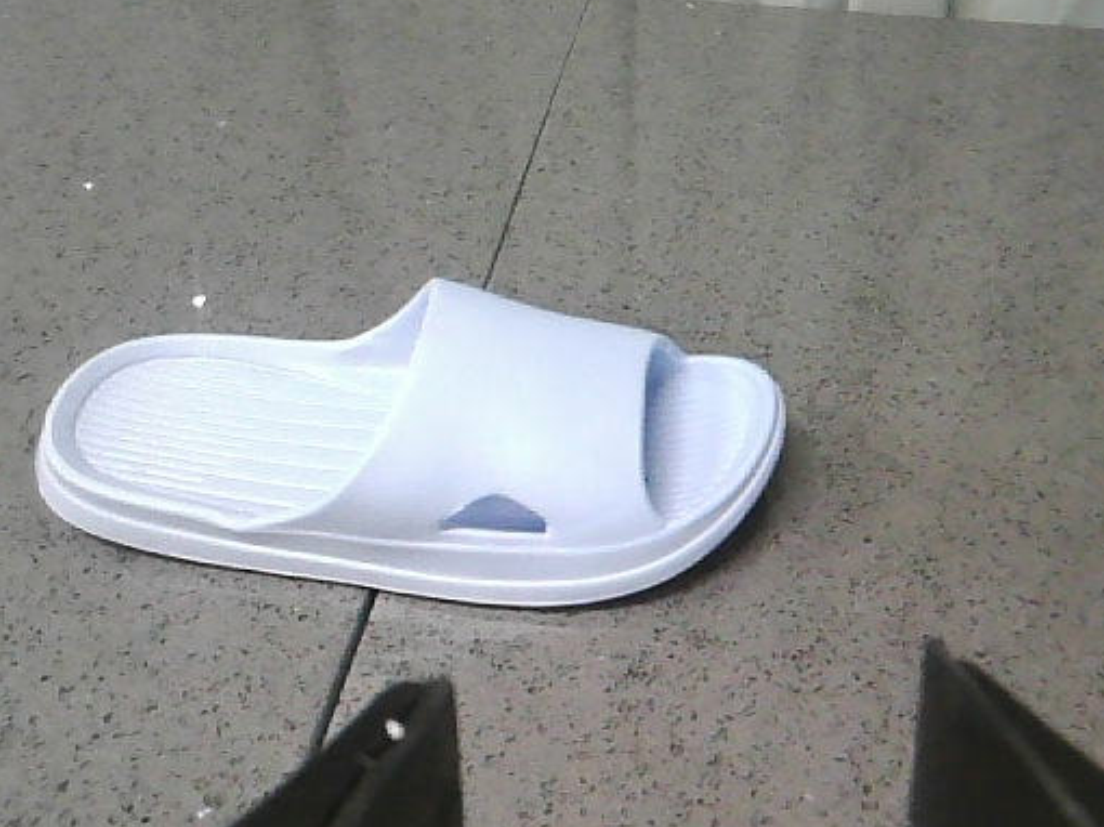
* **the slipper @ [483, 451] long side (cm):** 23.0
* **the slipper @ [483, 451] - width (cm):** 10.1
